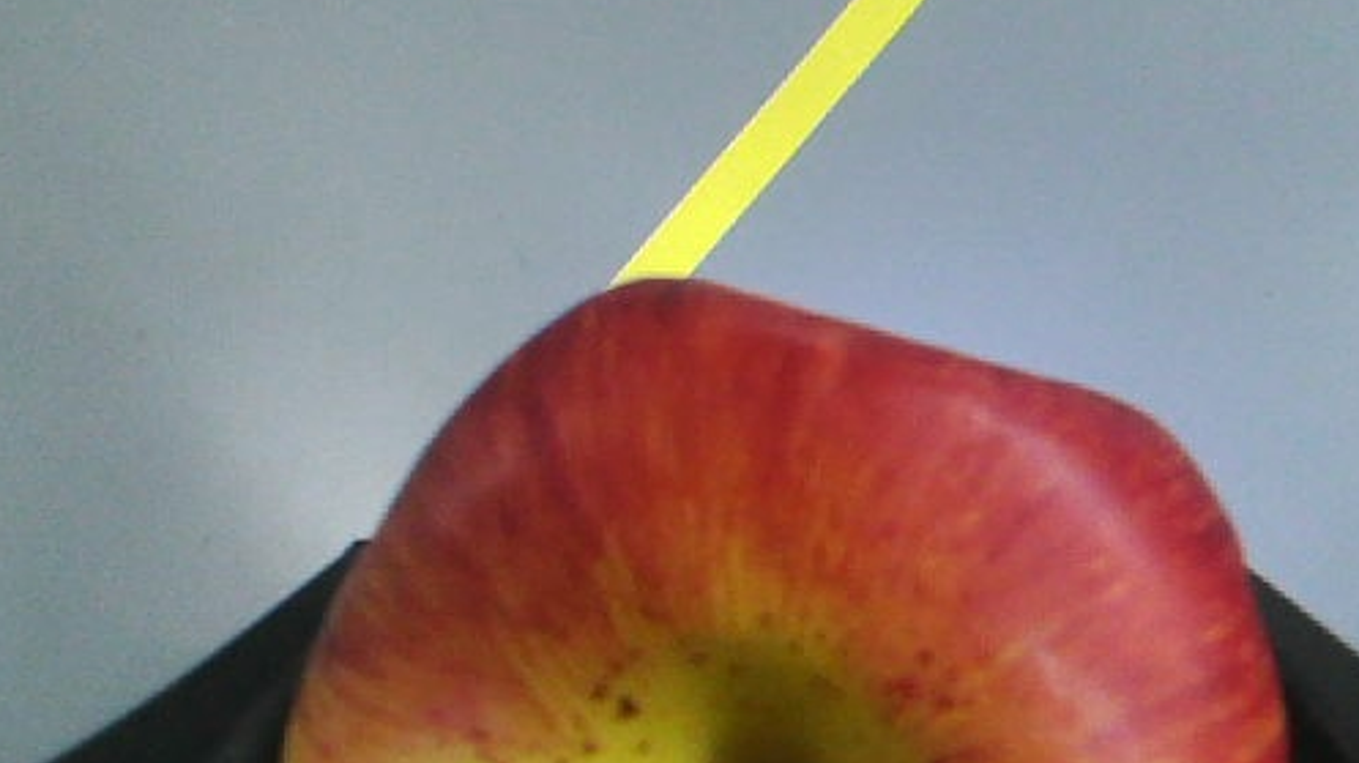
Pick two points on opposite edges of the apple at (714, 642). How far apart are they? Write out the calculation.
Physical size ~ 6.1 cm
Edge pixels: (318, 642), (1267, 642)
Apparent size = 1267 - 318 = 949 px
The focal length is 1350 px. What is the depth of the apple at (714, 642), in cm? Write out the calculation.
Distance from the camera = focal length * physical size / apparent size = 1350 * 6.1 / 949 = 8.7 cm
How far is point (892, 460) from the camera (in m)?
0.082
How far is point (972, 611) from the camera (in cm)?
8.0
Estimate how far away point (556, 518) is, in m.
0.082
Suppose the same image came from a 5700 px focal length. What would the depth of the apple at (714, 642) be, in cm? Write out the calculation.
Distance from the camera = focal length * physical size / apparent size = 5700 * 6.1 / 949 = 36.6 cm
